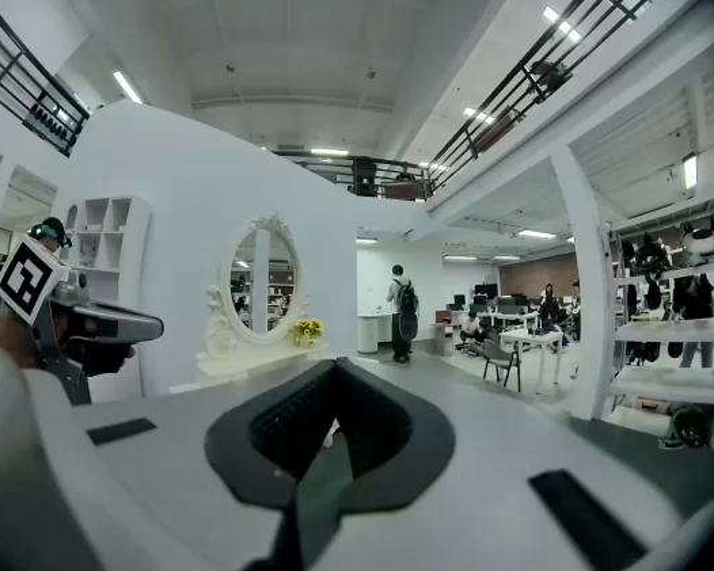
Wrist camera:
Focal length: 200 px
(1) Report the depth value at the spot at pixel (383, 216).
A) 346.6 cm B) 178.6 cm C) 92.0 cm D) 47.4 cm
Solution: A
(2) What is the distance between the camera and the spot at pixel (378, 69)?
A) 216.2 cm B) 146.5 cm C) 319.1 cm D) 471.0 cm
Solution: C
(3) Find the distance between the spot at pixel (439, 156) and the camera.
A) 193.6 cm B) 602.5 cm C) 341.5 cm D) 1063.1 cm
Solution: C
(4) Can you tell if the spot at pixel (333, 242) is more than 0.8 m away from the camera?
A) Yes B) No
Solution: A
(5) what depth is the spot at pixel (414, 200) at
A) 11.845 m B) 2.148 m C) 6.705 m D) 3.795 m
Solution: D
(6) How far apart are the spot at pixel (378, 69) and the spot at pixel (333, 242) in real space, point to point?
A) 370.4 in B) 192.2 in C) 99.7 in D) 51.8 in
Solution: B
